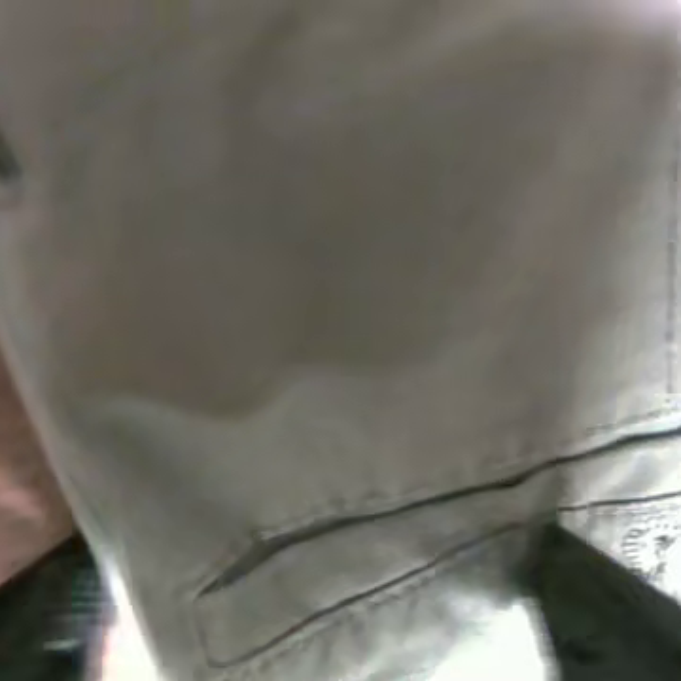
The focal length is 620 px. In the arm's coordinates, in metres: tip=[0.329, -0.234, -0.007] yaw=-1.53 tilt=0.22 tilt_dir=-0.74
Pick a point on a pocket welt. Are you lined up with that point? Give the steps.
Pocket welt: pixel (362, 557)
Spot straight below the gripper: (310, 553)
Gap right in the image ~ 0.009 m
Gap up in the image ~ -0.001 m
Image right, in the arm's axes = (cos(yaw), sin(yaw)) = (cos(-1.53), sin(-1.53)) = (0.041, -0.999)
Image up, in the arm's axes = (-sin(yaw), cos(yaw)) = (0.999, 0.041)
Move = gap right * image right + gap up * image up = 0.009 * (0.041, -0.999) + (-0.001) * (0.999, 0.041) = (-0.001, -0.009) m
Target = tip + move = (0.329, -0.234) + (-0.001, -0.009) = (0.328, -0.243) m
Distance to move = sqrt((-0.001)**2 + (-0.009)**2) = 0.009 m
Lined up (within 0.02 m)? 0.009 < 0.02, so yes
